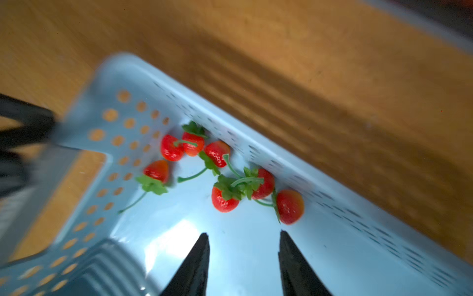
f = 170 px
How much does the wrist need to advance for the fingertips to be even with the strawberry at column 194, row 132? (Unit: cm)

around 8.4 cm

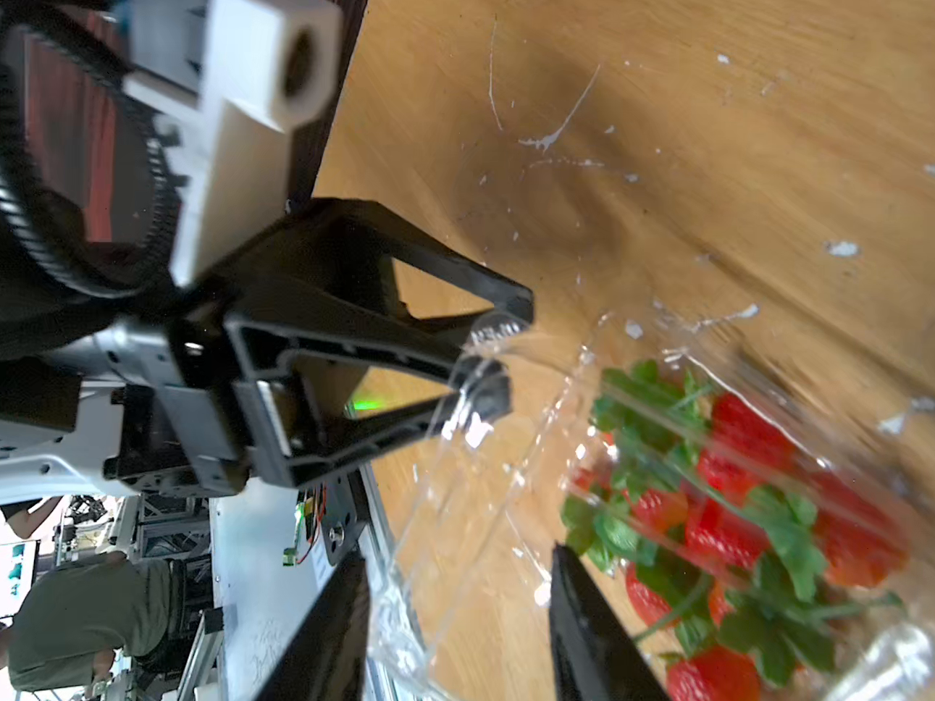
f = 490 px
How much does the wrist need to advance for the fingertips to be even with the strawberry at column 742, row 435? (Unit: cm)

around 4.5 cm

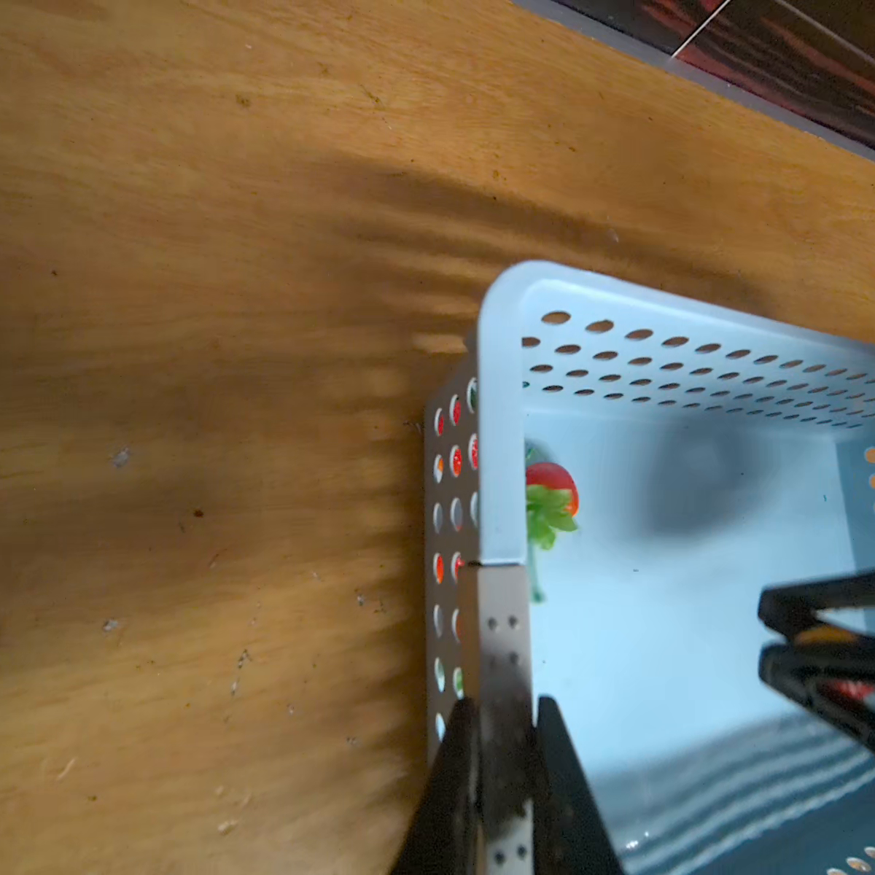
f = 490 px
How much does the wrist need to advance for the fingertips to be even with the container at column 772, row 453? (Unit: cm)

around 17.9 cm

